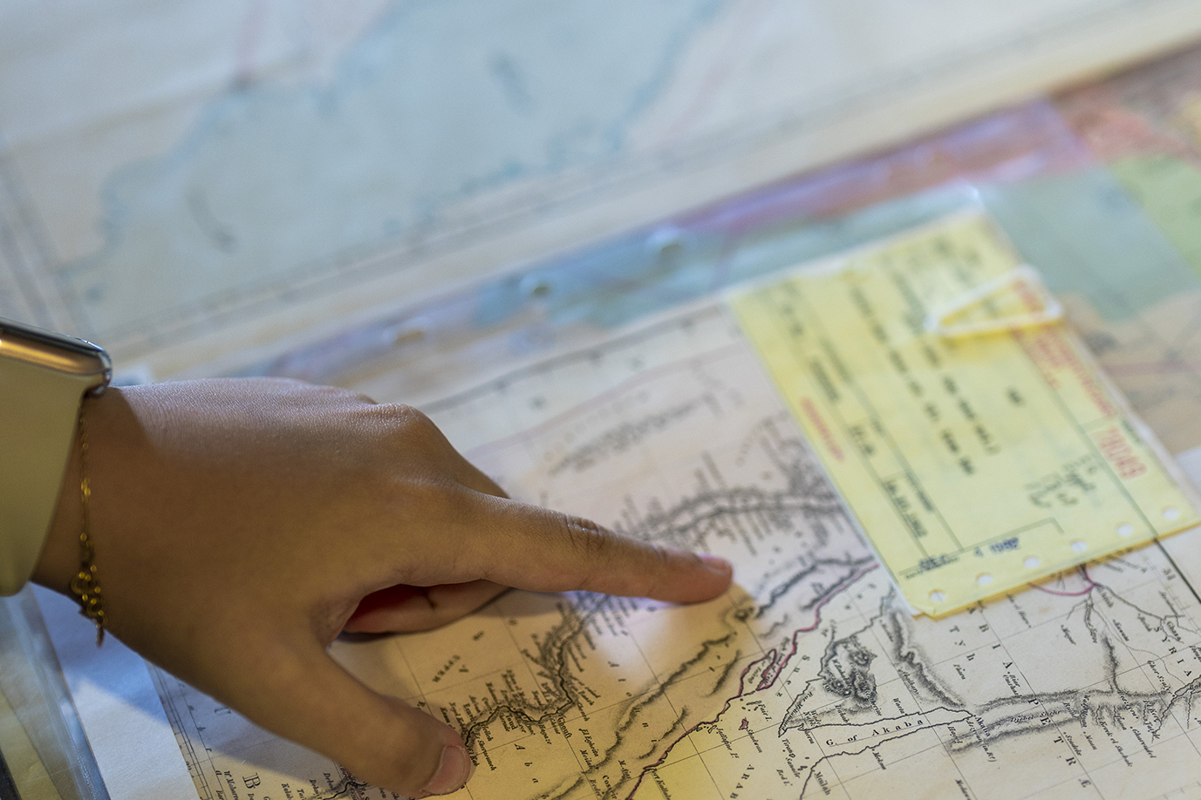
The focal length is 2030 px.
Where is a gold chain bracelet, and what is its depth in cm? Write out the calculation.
Pixel: (85, 540)
Edges: (82, 403), (98, 645)
Apparent size = sqrt((98 - 82)**2 + (645 - 403)**2) = 243 px
Real size ~ 6.0 cm
Depth = focal length * real size / apparent size = 2030 * 6.0 / 243 = 50.1 cm
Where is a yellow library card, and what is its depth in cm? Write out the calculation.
Pixel: (958, 416)
Edges: (795, 274), (1126, 551)
Apparent size = sqrt((1126 - 795)**2 + (551 - 274)**2) = 432 px
Real size ~ 12.1 cm
Depth = focal length * real size / apparent size = 2030 * 12.1 / 432 = 56.9 cm
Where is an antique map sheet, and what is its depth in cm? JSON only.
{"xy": [714, 770], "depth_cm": 51.0}
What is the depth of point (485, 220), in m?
0.65
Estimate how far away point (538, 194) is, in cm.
65.7
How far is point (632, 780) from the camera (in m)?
0.51
